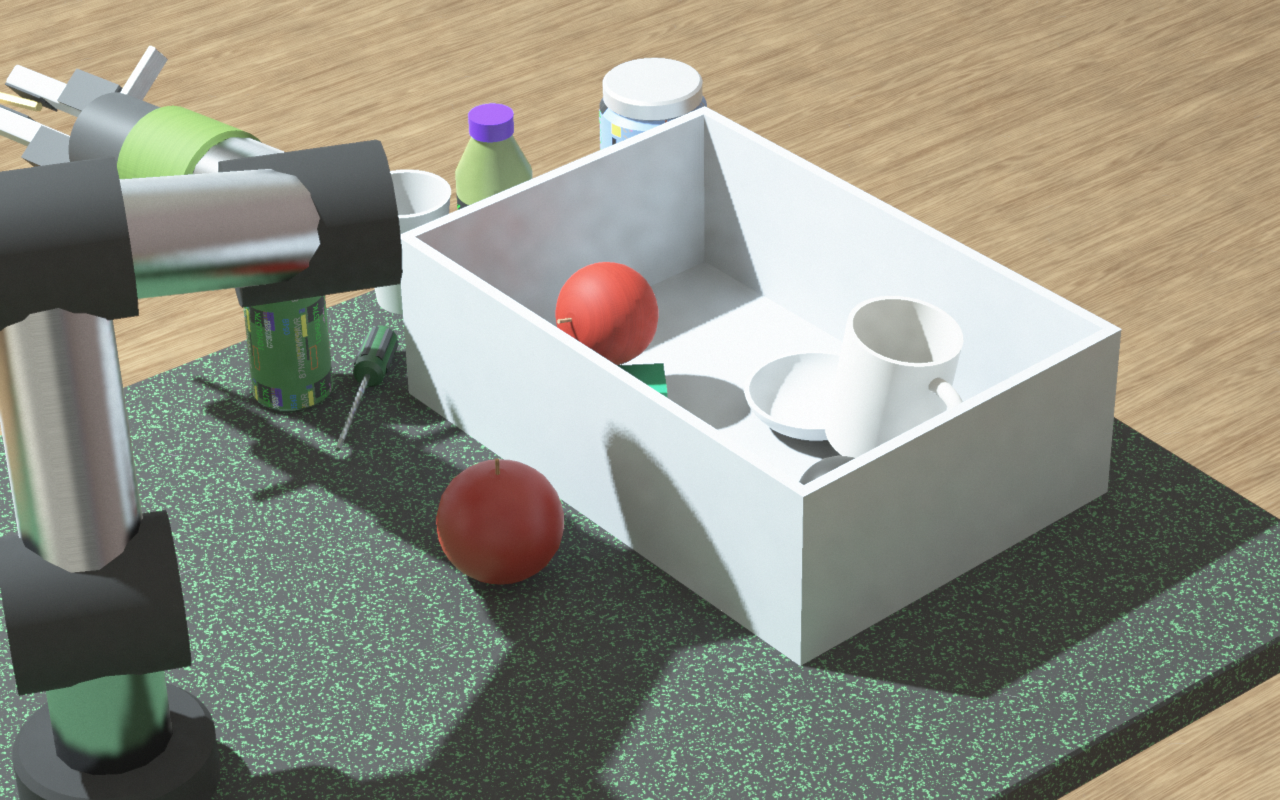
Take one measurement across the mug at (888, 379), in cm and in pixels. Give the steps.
True size ≈ 7.8 cm
Endpoints: (837, 368), (958, 394)
Size in the image = √((958 − 837)² + (394 − 368)²) = 124 px
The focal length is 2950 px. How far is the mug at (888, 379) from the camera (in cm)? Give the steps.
Depth = focal length × true size ÷ size in the image = 2950 × 7.8 ÷ 124 = 185.6 cm
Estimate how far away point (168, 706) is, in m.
1.596
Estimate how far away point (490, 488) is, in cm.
173.6
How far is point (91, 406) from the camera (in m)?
1.505
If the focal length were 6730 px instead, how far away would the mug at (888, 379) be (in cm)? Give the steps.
Depth = focal length × true size ÷ size in the image = 6730 × 7.8 ÷ 124 = 423.3 cm
